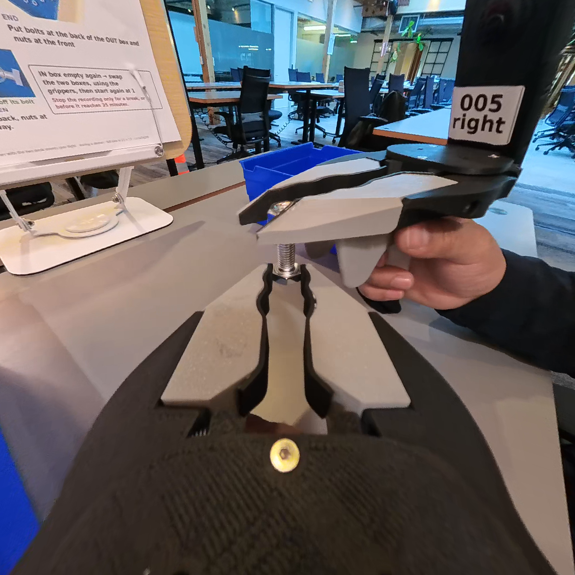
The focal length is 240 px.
Prompt: From where the camera sits, does the white stand seen at x=77, y=230 lie nearer than the silver bolt seen at x=286, y=253? Answer yes or no.
Response: No

Prompt: Let me know whether pixel x=131, y=90 is farther from the camera than 22 cm. Answer yes or no.
Response: Yes

Prompt: the camera and the grey table seen at x=109, y=311 more than 60 cm apart? Answer yes or no.
Response: No

Prompt: Hey, which is nearer the camera, pixel x=225, y=455 or the nut seen at x=281, y=207?
Response: Pixel x=225, y=455

Prompt: Which is closest to the camera between pixel x=320, y=108 and pixel x=400, y=323?
Response: Pixel x=400, y=323

